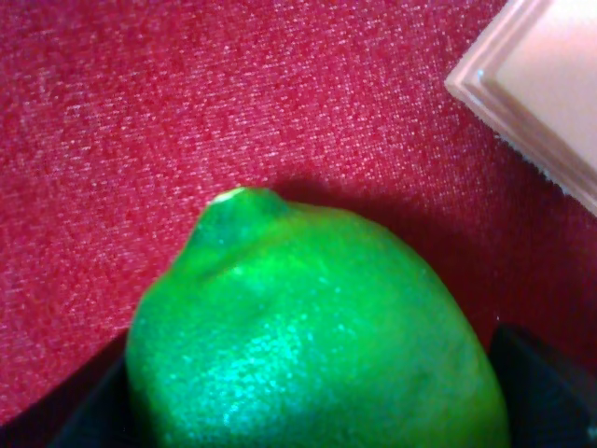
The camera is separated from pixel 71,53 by 5 in.
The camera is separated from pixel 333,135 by 5 in.
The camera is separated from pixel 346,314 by 3 in.
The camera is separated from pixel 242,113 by 5 in.
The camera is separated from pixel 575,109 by 4 in.
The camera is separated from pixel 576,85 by 4 in.
